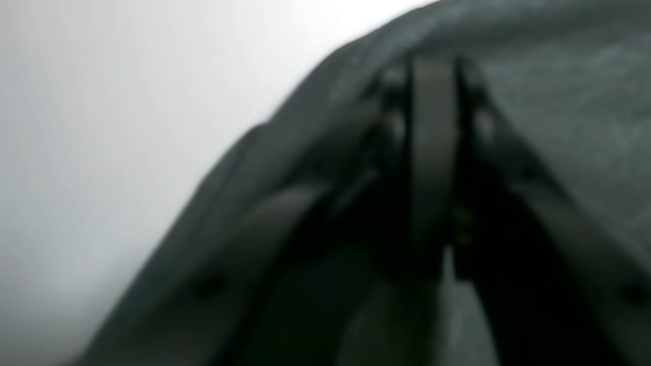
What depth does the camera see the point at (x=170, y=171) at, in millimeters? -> It's roughly 116 millimeters from the lens.
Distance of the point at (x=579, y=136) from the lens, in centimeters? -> The depth is 12.6 centimeters.
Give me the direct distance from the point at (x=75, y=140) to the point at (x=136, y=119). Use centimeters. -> I get 1.2 centimeters.
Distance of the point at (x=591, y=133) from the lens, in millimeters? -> Its depth is about 126 millimeters.
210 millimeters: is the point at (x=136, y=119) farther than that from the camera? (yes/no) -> No
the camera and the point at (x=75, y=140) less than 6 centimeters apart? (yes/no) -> No
